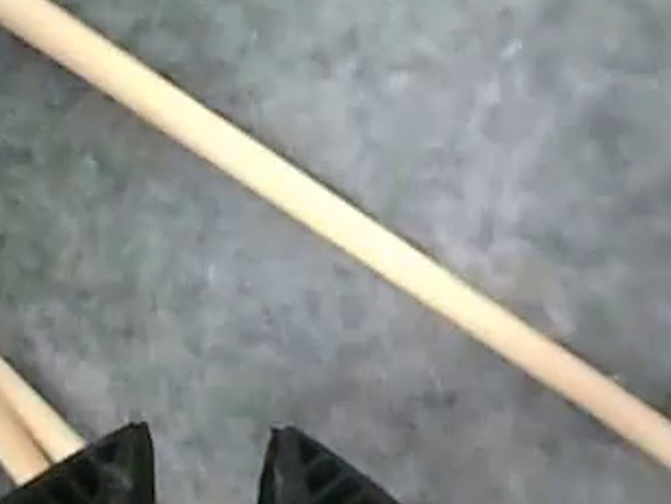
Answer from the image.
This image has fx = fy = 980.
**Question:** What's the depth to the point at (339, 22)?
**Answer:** about 132 millimetres

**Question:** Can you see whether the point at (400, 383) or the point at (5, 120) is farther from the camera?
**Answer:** the point at (400, 383)

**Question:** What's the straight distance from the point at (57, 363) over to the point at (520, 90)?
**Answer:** about 78 millimetres

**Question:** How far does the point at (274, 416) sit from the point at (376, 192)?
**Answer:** about 40 millimetres

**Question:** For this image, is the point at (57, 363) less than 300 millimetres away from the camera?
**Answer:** yep

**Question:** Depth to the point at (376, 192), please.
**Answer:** about 141 millimetres

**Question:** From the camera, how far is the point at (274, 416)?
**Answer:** about 153 millimetres

